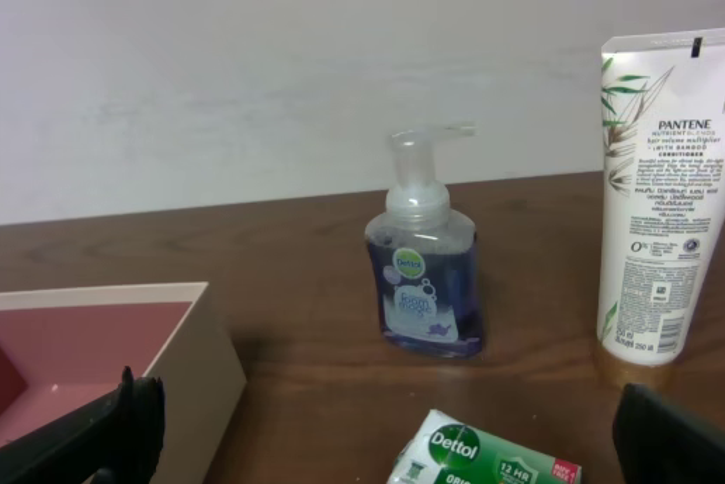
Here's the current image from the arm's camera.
Question: How far is the bottle seen at <422, 234> from the end effector fingertips? Answer in centimetres. Digits only.
Answer: 20.1

Question: What move in the plane normal to the approach direction makes the tool tip face the Pantene tube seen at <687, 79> head-on? Answer in centimetres.
Answer: right by 13.7, up by 5.7

